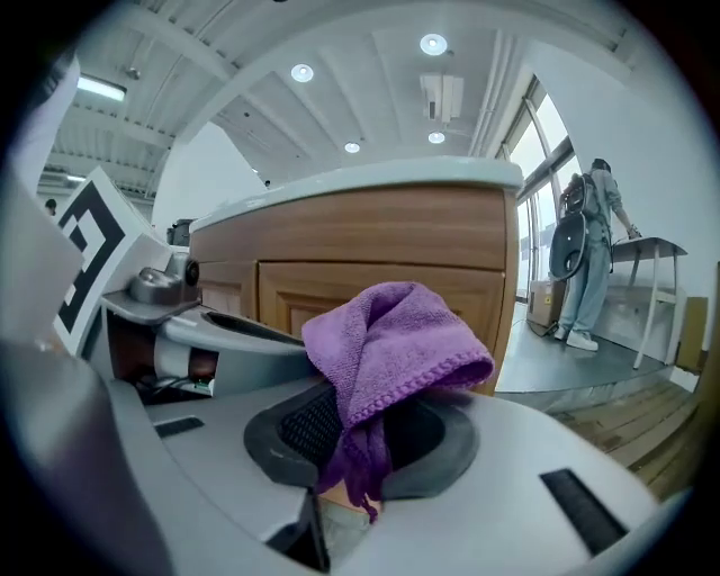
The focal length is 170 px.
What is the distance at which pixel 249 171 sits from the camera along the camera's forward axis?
128.26 inches

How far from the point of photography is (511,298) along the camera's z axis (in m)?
0.116

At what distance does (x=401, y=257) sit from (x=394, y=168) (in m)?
0.086

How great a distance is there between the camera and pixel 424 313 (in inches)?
3.83

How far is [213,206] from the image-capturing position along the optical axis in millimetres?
2506

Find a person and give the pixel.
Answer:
(591, 260)

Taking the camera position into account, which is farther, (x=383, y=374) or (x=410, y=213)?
(x=410, y=213)

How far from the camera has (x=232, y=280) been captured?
227 mm

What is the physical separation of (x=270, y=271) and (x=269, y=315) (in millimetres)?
57

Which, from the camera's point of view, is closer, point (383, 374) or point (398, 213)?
point (383, 374)

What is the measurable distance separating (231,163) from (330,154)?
361.9 cm

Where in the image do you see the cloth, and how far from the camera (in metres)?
(388, 343), 0.086 metres

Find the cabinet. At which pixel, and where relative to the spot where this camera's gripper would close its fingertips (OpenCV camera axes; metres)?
(371, 260), offset (0.015, -0.081, 0.049)

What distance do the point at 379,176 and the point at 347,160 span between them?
696.7 centimetres

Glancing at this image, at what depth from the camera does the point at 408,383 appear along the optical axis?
0.207 ft

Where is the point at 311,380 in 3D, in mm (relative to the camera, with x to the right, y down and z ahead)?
(-30, 52, 88)

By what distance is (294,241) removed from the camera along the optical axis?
0.600 feet

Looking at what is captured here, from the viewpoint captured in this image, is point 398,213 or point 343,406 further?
point 398,213

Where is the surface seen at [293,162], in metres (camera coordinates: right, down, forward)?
(-2.571, -4.703, 5.137)

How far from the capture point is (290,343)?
11.1 centimetres
